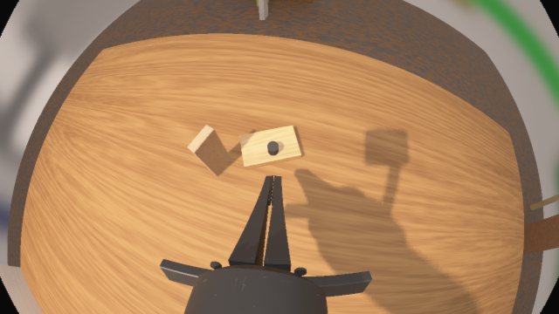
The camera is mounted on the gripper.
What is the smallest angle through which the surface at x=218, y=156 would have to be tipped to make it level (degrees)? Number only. 90
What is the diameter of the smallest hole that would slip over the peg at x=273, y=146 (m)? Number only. 0.014
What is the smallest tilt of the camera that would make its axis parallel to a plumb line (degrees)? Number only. 23
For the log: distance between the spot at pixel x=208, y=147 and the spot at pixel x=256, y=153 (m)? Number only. 0.068
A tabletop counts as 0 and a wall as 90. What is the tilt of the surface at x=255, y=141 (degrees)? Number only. 0
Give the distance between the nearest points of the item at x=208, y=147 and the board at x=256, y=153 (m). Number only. 0.016
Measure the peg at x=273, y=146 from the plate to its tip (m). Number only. 0.013
